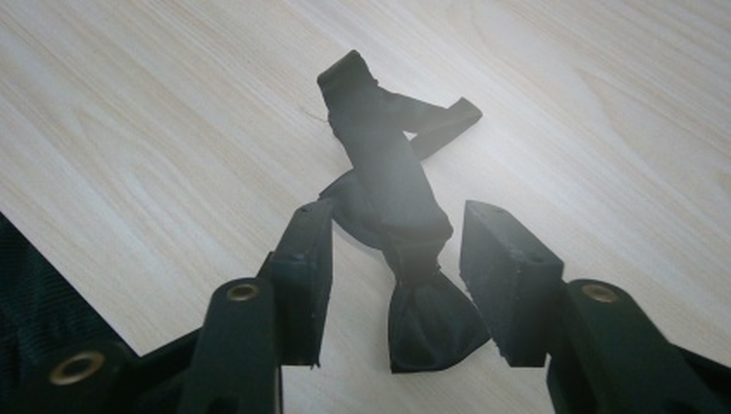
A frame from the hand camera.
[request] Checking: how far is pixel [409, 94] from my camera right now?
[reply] roughly 20.1 cm
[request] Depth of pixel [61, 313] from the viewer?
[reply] roughly 19.1 cm
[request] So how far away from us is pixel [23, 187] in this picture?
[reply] roughly 20.0 cm
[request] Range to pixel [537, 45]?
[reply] roughly 20.3 cm
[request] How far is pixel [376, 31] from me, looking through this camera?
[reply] roughly 20.9 cm
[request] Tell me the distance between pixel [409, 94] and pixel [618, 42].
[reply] roughly 11.7 cm
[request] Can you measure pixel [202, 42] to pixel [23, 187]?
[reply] roughly 12.4 cm
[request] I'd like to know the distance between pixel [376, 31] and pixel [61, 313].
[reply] roughly 22.4 cm
